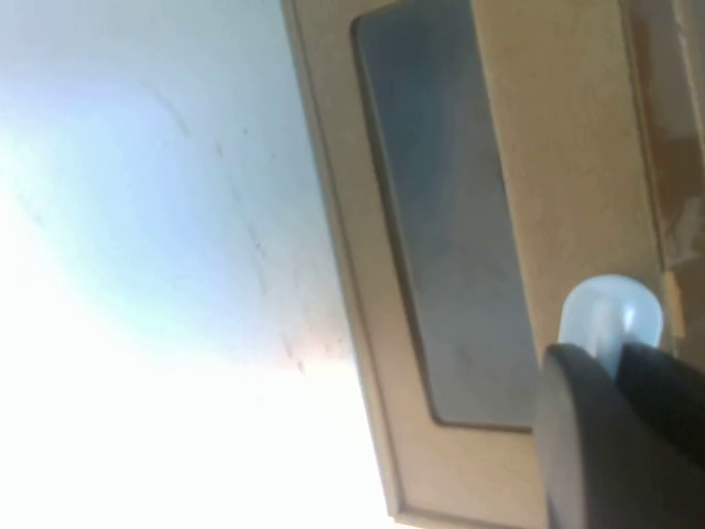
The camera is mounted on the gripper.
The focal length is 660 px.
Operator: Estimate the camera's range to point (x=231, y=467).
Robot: 25 centimeters
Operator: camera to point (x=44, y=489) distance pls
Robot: 20 centimeters
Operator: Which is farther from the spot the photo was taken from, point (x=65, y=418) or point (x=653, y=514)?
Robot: Point (x=65, y=418)
